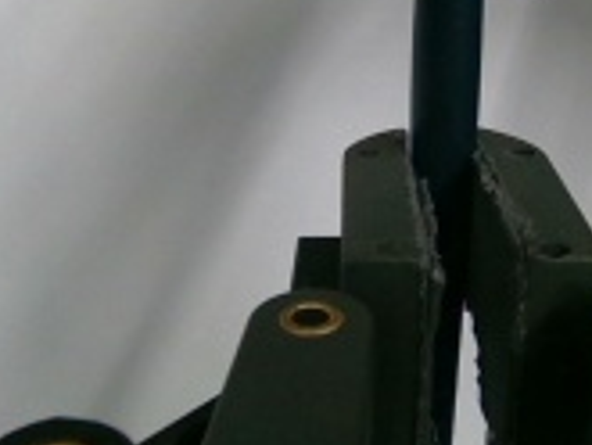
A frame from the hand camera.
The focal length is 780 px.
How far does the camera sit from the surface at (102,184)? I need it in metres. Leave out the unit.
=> 0.225
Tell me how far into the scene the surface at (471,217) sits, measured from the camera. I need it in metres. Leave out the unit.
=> 0.102
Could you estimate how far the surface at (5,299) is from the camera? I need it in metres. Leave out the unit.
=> 0.207
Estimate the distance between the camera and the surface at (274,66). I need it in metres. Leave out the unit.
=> 0.248
